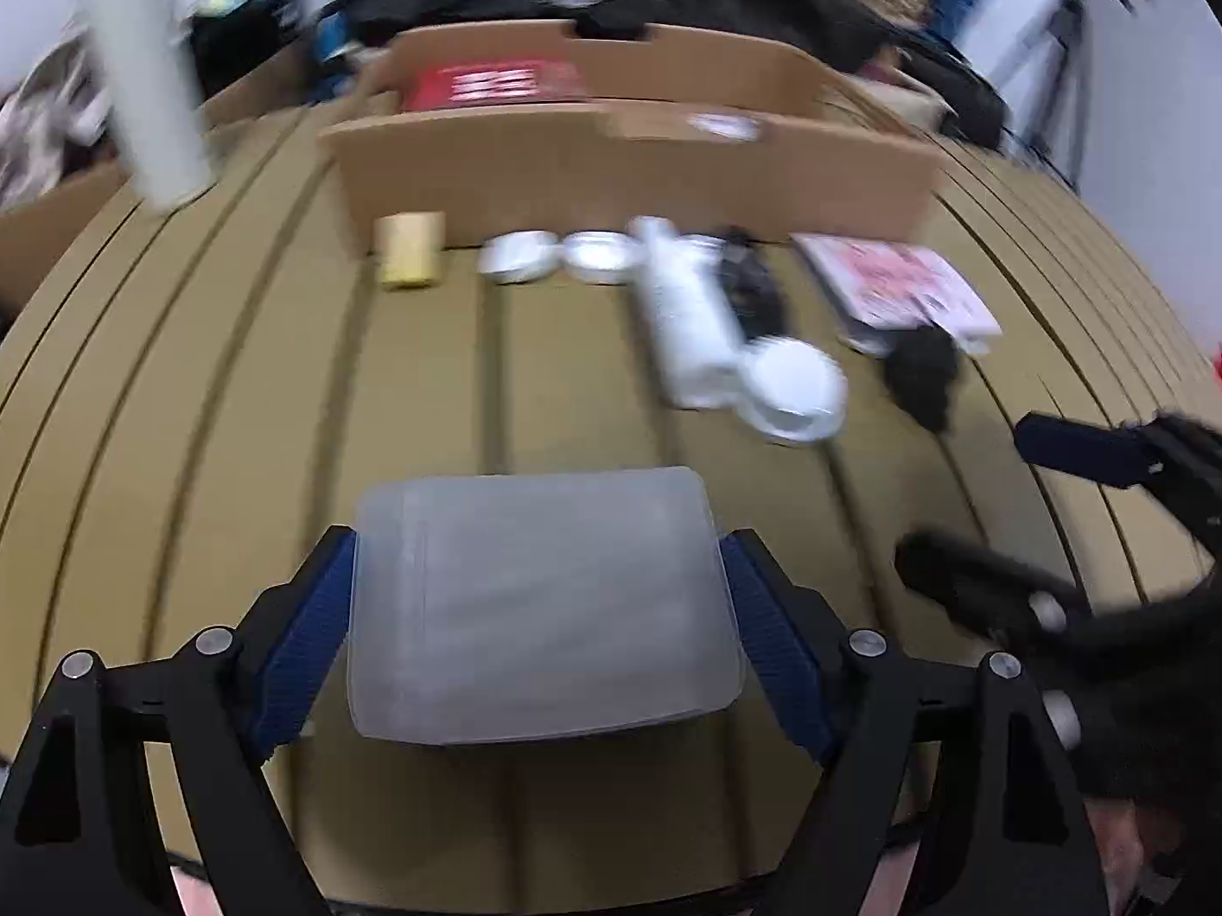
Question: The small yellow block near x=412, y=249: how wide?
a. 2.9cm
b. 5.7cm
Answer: a

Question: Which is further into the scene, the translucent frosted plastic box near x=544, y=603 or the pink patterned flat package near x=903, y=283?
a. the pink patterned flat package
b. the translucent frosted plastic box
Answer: a

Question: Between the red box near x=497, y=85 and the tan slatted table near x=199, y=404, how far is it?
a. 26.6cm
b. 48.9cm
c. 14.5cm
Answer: a

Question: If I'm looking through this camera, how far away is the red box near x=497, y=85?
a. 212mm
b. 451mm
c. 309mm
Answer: c

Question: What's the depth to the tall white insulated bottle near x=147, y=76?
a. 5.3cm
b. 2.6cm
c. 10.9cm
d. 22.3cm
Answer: d

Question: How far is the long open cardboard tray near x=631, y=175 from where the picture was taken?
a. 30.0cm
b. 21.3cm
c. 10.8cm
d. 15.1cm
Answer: b

